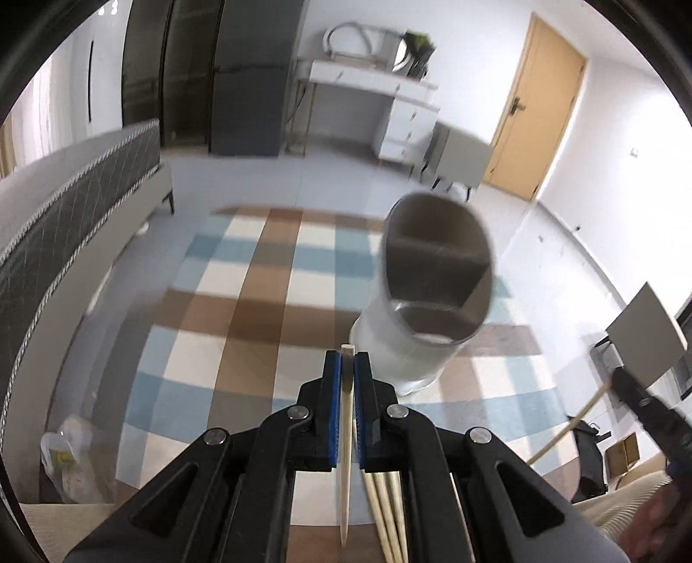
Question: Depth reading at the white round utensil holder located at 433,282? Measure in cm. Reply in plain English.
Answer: That's 26 cm.

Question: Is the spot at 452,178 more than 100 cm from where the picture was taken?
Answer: yes

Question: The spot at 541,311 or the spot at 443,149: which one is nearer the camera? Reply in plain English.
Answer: The nearer one is the spot at 541,311.

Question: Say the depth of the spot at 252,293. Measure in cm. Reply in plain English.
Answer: Roughly 34 cm from the viewpoint.

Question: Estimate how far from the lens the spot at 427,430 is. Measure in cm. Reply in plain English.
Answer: The camera is 7 cm from the spot at 427,430.

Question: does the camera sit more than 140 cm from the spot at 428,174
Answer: yes

